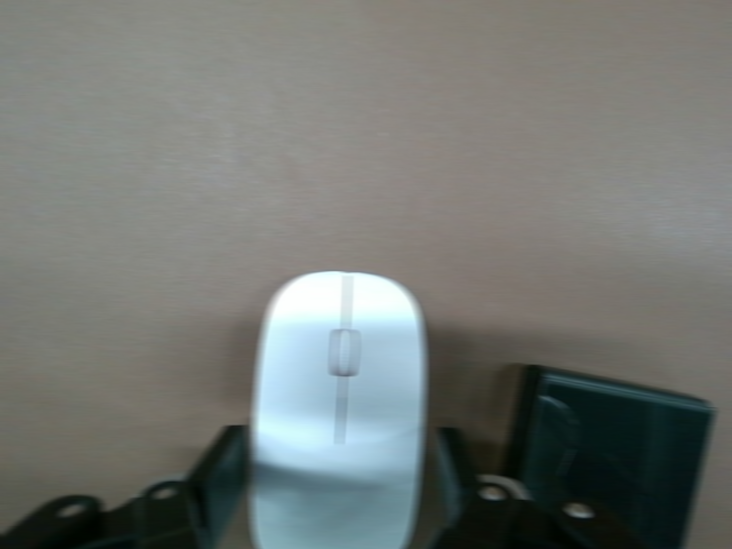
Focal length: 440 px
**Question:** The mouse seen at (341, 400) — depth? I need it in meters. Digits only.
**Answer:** 0.150

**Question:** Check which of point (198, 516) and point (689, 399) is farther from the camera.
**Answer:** point (689, 399)

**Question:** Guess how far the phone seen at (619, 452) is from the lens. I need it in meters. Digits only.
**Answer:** 0.169

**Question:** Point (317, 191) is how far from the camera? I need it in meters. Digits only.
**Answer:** 0.169

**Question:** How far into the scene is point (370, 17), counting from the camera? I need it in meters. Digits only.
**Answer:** 0.166

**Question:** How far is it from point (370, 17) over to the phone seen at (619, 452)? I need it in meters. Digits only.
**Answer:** 0.191

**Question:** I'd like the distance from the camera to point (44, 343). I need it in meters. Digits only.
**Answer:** 0.164

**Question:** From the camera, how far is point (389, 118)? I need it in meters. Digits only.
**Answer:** 0.169

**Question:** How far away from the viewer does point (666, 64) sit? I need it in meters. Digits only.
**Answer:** 0.177

